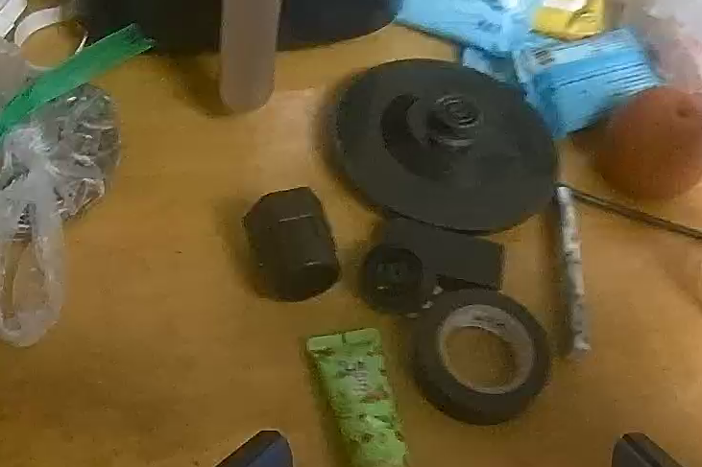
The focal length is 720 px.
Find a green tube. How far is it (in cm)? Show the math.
Position in the image: (364, 424)
Edge pixels: (339, 441), (402, 425)
Apparent size = sqrt((402 - 339)^2 + (441 - 425)^2) = 65 px
Physical size ≈ 3.1 cm
Distance = focal length * physical size / apparent size = 720 * 3.1 / 65 = 34.3 cm
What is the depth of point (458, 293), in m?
0.385
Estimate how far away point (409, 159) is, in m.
0.429
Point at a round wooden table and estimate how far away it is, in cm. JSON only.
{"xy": [95, 412], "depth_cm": 31.3}
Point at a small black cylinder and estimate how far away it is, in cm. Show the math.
Position in the image: (289, 245)
Edge pixels: (280, 191), (302, 300)
Apparent size = sqrt((302 - 280)^2 + (300 - 191)^2) = 111 px
Physical size ≈ 5.8 cm
Distance = focal length * physical size / apparent size = 720 * 5.8 / 111 = 37.6 cm
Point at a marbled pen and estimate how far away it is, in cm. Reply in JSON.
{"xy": [572, 268], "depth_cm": 42.1}
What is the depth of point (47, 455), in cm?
29.4
